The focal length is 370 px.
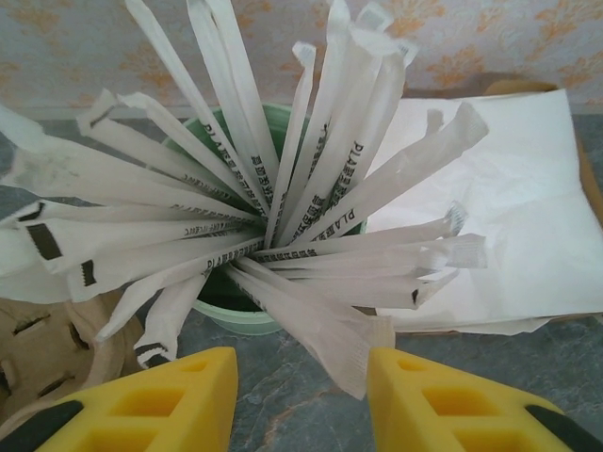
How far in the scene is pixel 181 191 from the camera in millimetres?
157

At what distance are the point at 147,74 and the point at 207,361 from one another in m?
0.325

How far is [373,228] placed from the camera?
0.291 m

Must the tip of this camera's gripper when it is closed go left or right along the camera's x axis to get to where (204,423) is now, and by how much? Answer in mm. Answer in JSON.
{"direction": "left", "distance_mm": 17}

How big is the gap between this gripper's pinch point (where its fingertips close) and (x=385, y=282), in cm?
4.1

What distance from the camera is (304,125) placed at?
167 millimetres

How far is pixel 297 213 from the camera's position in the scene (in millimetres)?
195

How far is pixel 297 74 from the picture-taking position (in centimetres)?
35.0

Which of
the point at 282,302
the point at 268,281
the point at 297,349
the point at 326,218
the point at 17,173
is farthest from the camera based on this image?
the point at 297,349

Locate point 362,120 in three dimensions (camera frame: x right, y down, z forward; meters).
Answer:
(0.026, -0.043, 0.150)

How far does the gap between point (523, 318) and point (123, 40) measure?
0.381 meters

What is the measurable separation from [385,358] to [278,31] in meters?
0.293

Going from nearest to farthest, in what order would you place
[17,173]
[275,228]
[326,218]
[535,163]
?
[17,173] < [326,218] < [275,228] < [535,163]

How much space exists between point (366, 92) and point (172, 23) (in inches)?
8.57

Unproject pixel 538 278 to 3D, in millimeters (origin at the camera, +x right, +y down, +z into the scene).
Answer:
(187, 40, 285)

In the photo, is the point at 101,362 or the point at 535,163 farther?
the point at 535,163

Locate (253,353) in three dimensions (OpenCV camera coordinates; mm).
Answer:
(-34, 100, 292)

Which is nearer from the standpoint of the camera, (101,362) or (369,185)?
(369,185)

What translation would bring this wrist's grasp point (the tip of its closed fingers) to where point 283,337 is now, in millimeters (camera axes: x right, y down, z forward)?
(-12, 54, 205)

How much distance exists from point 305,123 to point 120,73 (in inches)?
9.69

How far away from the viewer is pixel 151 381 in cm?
7.1

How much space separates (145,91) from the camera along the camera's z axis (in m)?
0.351

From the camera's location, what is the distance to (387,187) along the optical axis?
0.485 feet

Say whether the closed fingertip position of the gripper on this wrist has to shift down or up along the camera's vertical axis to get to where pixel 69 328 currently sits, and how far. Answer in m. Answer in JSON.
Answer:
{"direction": "down", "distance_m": 0.029}

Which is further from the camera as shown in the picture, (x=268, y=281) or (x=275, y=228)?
(x=275, y=228)

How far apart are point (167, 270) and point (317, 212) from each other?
8.4 centimetres

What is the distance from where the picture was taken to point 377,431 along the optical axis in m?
0.084
